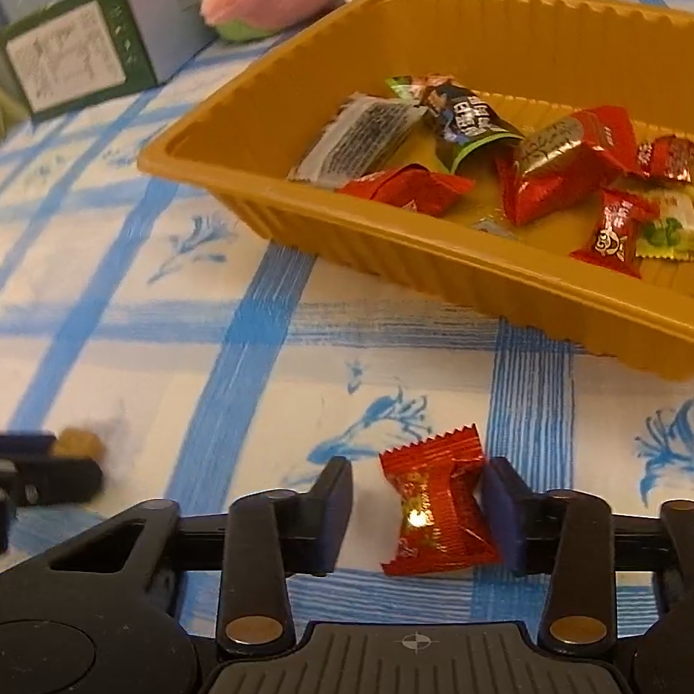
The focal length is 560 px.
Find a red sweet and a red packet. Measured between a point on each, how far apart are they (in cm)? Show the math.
Red sweet: pixel (554, 168), depth ≈ 22.0 cm
Red packet: pixel (435, 475), depth ≈ 15.3 cm
Gap across the image ≈ 12.2 cm
Depth gap = 22.0 - 15.3 = 6.7 cm
Straight-line distance = √(gap across the image² + depth gap²) = √(12.2² + 6.7²) = 13.9 cm
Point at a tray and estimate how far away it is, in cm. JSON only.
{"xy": [542, 55], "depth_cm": 28.2}
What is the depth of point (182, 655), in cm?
5.0
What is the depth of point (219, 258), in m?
0.268
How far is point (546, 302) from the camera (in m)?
0.173
